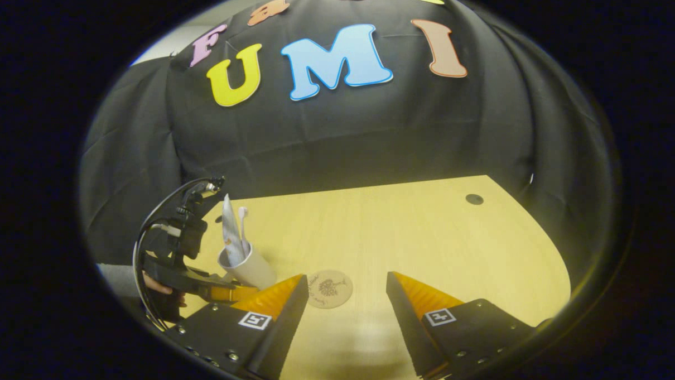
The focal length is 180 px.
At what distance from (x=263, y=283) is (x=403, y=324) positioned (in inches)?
11.64

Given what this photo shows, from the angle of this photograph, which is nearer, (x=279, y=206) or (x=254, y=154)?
(x=279, y=206)

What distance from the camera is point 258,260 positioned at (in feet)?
0.93

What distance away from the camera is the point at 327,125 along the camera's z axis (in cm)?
62.4

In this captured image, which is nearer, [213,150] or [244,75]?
[244,75]

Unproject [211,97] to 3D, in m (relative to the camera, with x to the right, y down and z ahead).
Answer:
(-0.658, -0.541, 0.627)

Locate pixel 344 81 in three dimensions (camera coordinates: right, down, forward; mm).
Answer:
(19, -434, 523)

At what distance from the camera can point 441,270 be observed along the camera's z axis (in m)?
0.27

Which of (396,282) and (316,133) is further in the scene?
(316,133)

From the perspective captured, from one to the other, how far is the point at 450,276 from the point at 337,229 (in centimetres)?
30.1

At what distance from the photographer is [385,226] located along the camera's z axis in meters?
0.43

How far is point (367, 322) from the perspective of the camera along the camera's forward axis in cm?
20.9

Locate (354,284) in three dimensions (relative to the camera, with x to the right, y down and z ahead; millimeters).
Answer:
(30, 198, 288)

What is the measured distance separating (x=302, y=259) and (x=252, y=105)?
710 mm

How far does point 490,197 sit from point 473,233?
0.21 m

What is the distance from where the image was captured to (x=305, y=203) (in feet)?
2.00

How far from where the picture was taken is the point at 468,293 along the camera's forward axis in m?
0.20

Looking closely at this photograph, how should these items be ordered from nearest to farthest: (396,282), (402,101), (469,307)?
(469,307)
(396,282)
(402,101)

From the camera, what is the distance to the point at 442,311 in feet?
0.21

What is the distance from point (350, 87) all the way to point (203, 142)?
819mm

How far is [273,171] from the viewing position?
2.530 feet

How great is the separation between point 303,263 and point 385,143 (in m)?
0.51

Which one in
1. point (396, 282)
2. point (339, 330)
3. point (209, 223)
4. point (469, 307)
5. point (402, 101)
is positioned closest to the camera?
point (469, 307)
